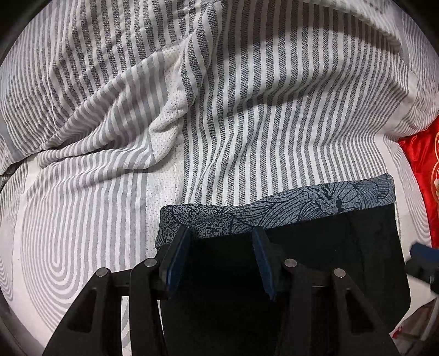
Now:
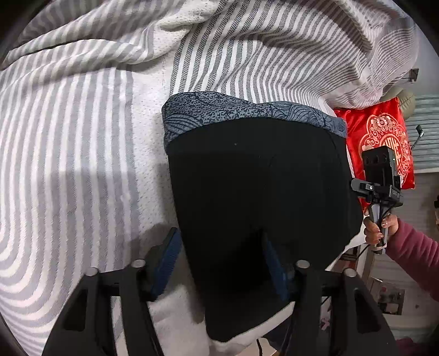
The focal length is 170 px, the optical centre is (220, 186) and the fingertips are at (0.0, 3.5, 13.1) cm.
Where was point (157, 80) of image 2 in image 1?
[170, 178]
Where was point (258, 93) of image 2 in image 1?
[277, 170]
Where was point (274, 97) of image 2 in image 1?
[302, 166]
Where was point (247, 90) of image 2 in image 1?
[261, 170]
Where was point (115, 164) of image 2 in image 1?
[132, 256]
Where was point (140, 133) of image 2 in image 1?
[152, 231]
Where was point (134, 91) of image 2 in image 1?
[147, 194]
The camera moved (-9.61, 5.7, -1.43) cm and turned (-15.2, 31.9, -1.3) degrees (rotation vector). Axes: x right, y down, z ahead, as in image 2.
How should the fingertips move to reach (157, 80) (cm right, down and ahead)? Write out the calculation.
In image 1: (170, 178)
Lens distortion: too large to triangulate
Estimated depth ≈ 15.1 cm
Right of the camera ≈ -6.9 cm
Down from the camera ≈ -11.6 cm
Offset = (right, down, depth) − fingertips = (-6.9, -11.6, 15.1) − (0.0, 3.5, 13.1) = (-6.9, -15.1, 2.0) cm
Would closing now pinch that exact spot? no
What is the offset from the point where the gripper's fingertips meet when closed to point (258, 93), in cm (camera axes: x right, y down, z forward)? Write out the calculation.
In image 1: (277, 170)
Lens distortion: noticeable, but triangulation still works here
Corrected for the turn = (277, 170) rotated by (15.2, -31.9, 1.3) degrees = (180, 122)
Parallax in x = 180 − 258 = -78 px
Pixels from centre = 180 − 220 = -40 px
Depth = (focal length × move right − pixels from centre × move ahead) / parallax = (170 × (-9.61) − (-40) × (-1.43)) / (-78) = (-1633.7 − 57.2) / (-78) = -1690.9 / (-78) = 21.7 cm
Right of the camera ≈ 5.6 cm
Down from the camera ≈ -13.6 cm
Offset = (right, down, depth) − fingertips = (5.6, -13.6, 21.7) − (0.0, 3.5, 13.1) = (5.6, -17.1, 8.6) cm
Would closing now pinch that exact spot? no
